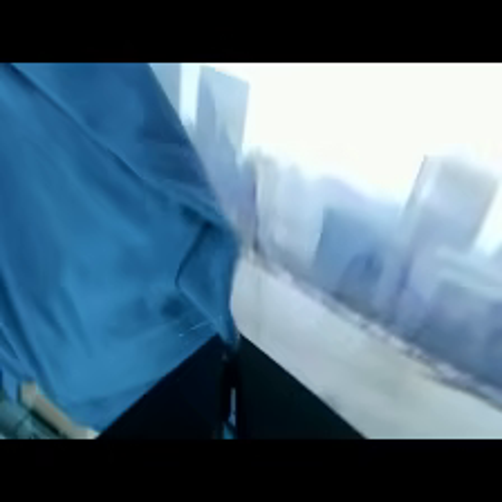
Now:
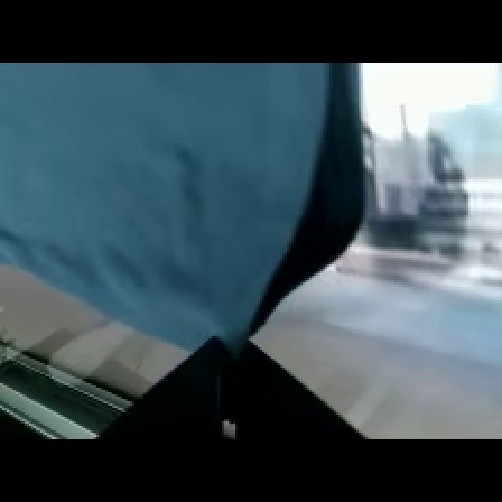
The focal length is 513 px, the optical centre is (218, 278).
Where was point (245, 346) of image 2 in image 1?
on the gripper
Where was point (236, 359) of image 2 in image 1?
on the gripper
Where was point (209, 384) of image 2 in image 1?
on the gripper
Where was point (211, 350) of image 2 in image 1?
on the gripper
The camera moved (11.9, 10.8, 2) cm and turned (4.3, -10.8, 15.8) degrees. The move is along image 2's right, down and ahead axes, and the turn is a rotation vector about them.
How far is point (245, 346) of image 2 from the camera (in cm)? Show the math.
Match in image 1: it moves with the camera, so can't triangulate
Estimated depth ≈ 15.0 cm
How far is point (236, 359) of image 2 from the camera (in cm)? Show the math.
Match in image 1: it moves with the camera, so can't triangulate
Estimated depth ≈ 14.3 cm
